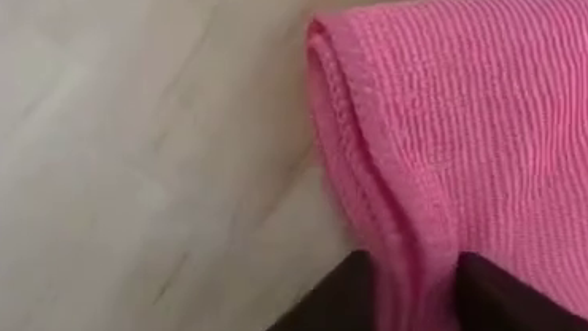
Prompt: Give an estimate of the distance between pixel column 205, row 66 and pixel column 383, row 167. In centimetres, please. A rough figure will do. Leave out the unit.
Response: 4

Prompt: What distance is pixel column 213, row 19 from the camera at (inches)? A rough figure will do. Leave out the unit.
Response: 4

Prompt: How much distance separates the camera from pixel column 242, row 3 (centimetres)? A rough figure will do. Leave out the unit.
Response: 11

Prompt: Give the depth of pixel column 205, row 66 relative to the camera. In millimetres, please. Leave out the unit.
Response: 110

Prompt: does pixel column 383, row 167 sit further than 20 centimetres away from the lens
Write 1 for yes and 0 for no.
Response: 0

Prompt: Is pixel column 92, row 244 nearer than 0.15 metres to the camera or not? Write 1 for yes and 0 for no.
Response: 1

